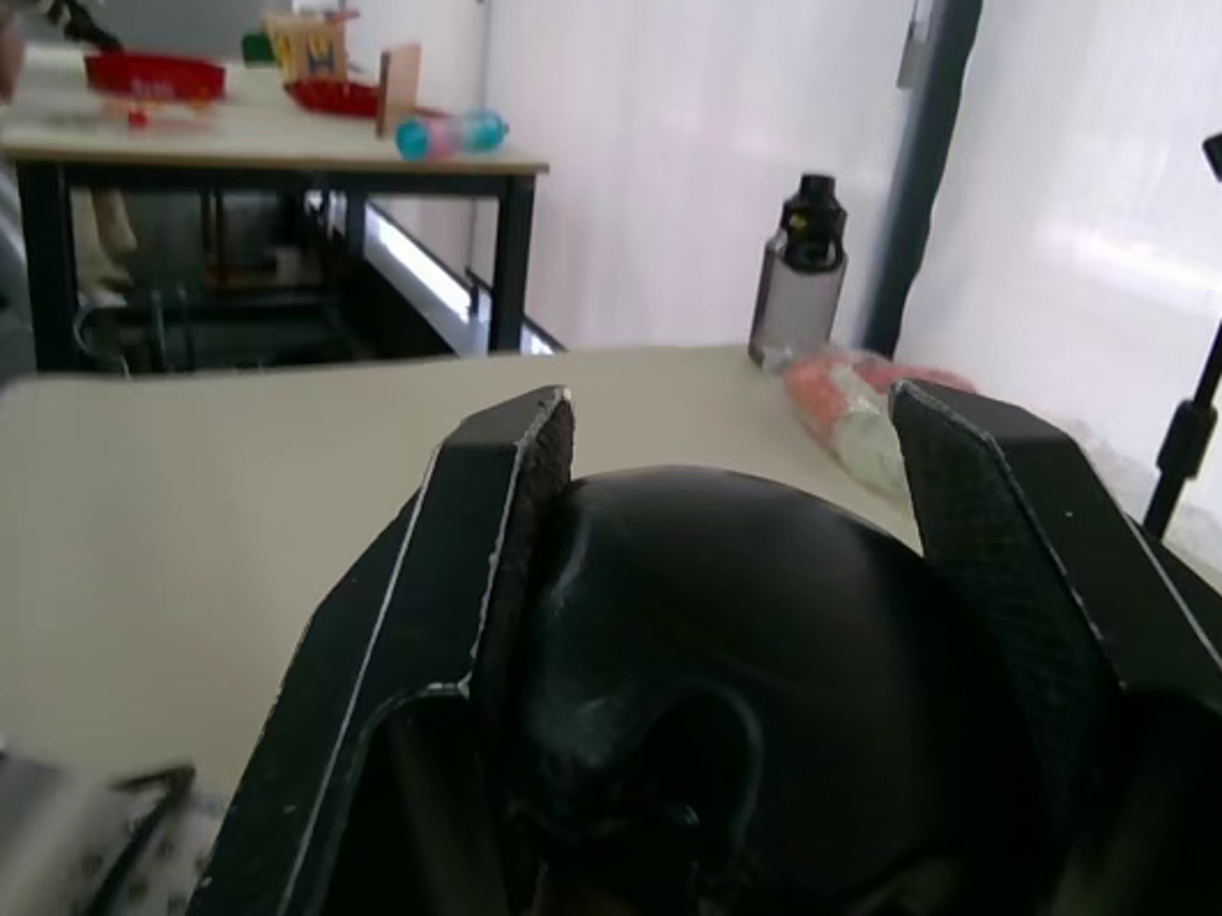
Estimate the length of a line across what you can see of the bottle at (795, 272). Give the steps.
Real span ≈ 8.7 cm
Edge pixels: (762, 267), (844, 281)
Apparent span = √((844 - 762)² + (281 - 267)²) = 83 px
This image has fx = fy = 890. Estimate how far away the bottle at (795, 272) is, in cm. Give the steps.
Distance from the camera = focal length × real span / apparent span = 890 × 8.7 / 83 = 93.3 cm
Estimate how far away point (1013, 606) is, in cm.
6.8
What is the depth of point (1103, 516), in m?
0.067
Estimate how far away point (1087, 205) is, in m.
0.924
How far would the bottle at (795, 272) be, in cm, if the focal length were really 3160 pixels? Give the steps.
Distance from the camera = focal length × real span / apparent span = 3160 × 8.7 / 83 = 331.2 cm
